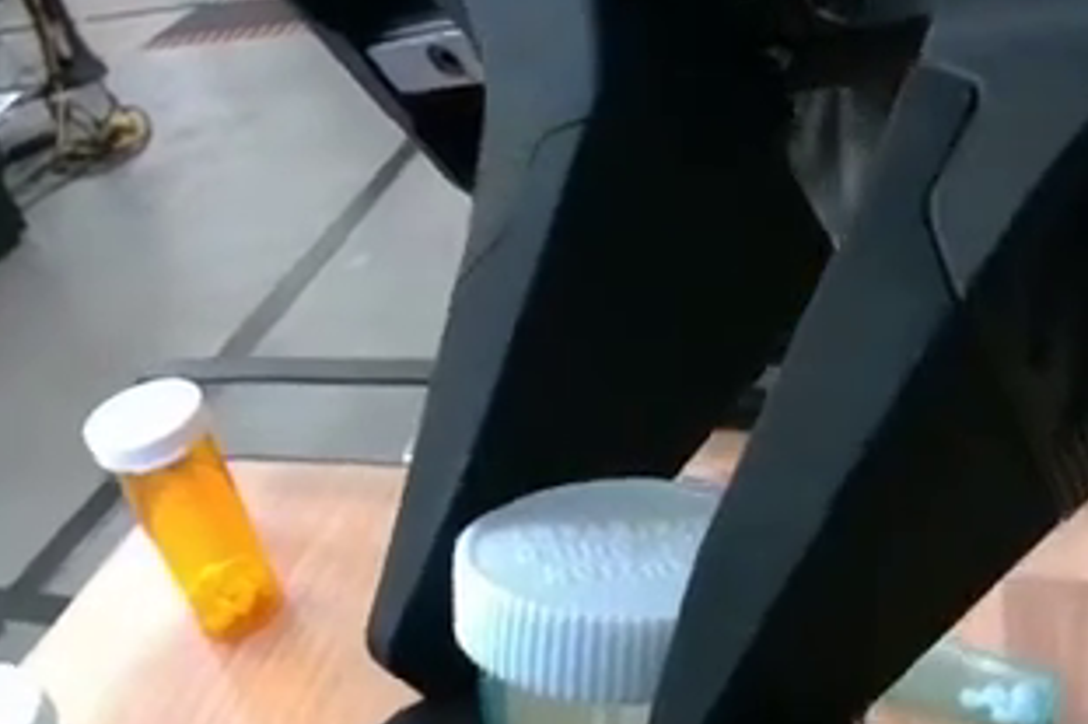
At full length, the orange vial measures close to 6 cm.
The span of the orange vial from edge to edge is 2 cm.
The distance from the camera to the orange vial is 25 cm.
